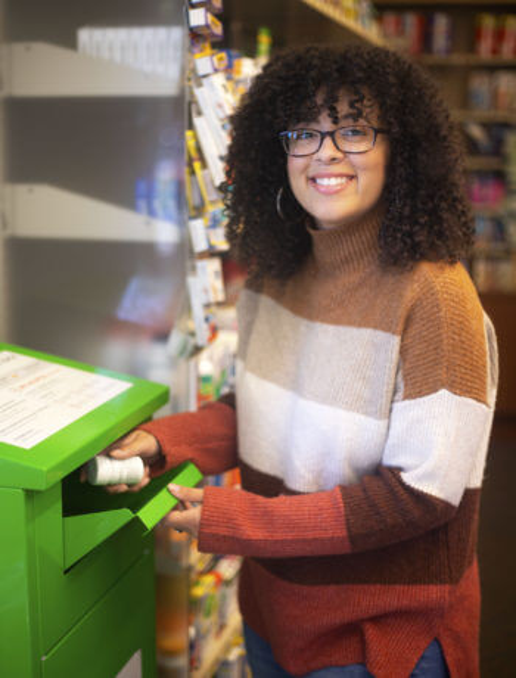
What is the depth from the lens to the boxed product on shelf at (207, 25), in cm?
158.3
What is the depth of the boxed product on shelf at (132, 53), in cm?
170.5
